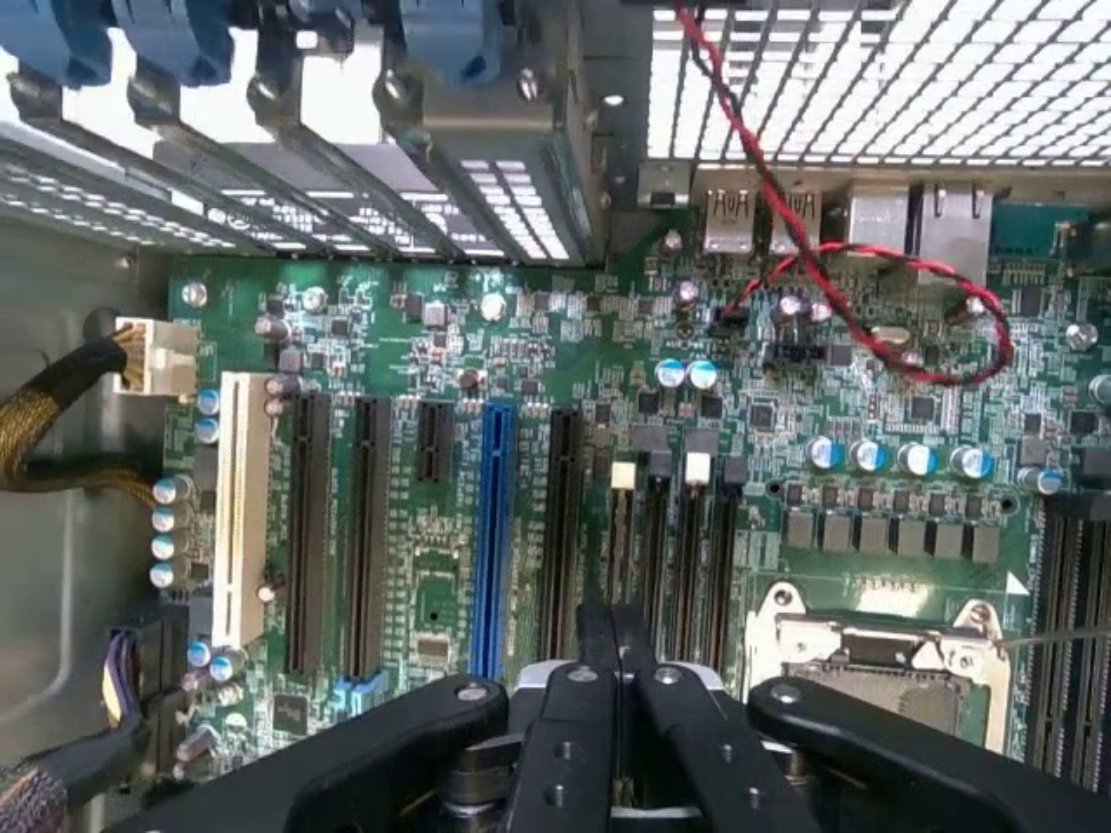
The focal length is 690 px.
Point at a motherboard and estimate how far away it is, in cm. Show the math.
Location: (429, 459)
Opposite edges: (188, 499), (1073, 479)
Size in the image = sqrt((1073 - 188)^2 + (499 - 479)^2) = 885 px
Physical size: about 27.2 cm
Distance = focal length * physical size / size in the image = 690 * 27.2 / 885 = 21.2 cm
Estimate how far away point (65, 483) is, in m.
0.189
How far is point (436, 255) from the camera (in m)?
0.209
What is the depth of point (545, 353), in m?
0.211
